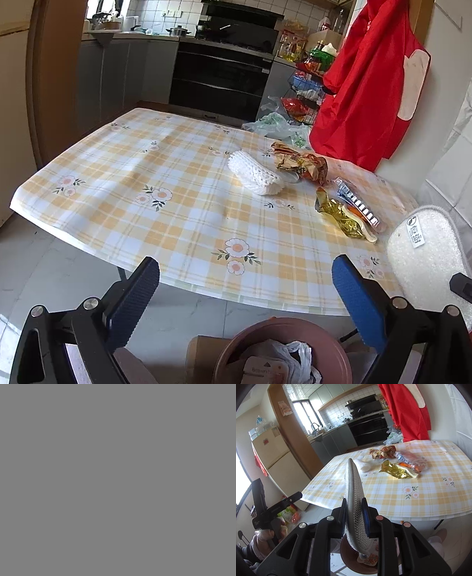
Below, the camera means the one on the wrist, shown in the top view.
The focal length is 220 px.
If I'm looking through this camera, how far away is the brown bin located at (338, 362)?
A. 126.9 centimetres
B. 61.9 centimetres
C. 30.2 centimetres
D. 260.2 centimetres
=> C
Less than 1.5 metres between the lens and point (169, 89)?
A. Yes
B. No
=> B
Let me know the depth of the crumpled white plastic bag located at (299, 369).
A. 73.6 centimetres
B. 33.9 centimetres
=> B
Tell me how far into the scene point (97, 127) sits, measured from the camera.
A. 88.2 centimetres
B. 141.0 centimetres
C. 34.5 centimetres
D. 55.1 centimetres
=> B
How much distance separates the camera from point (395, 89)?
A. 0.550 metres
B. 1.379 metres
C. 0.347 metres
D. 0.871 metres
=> A
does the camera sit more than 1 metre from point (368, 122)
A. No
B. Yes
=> A
